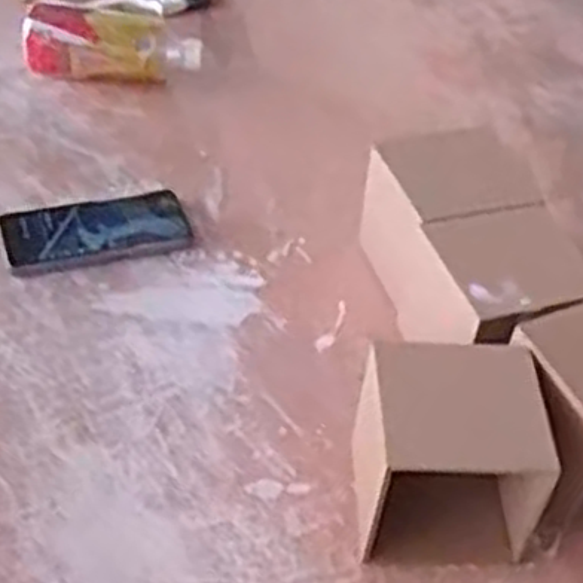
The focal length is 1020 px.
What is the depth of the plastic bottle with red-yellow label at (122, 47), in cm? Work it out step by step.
Edges: (21, 35), (201, 60)
Real size parallel to the image plane ≈ 19.2 cm
Size in the image = sqrt((201 - 21)^2 + (60 - 35)^2) = 182 px
Depth = focal length * real size / size in the image = 1020 * 19.2 / 182 = 107.6 cm
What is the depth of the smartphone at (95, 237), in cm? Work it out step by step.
Edges: (3, 247), (187, 216)
Real size parallel to the image plane ≈ 16.5 cm
Size in the image = sqrt((187 - 3)^2 + (247 - 216)^2) = 187 px
Depth = focal length * real size / size in the image = 1020 * 16.5 / 187 = 90.0 cm
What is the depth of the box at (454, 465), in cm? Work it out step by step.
Edges: (454, 344), (454, 563)
Real size parallel to the image plane ≈ 15.0 cm
Size in the image = 563 - 344 = 219 px
Depth = focal length * real size / size in the image = 1020 * 15.0 / 219 = 69.9 cm
